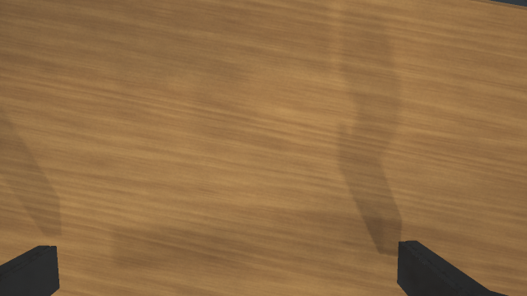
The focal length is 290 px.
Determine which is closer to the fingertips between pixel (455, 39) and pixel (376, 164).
pixel (376, 164)
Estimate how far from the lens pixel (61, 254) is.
0.105 m
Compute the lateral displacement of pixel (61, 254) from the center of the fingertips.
left: 0.062 m
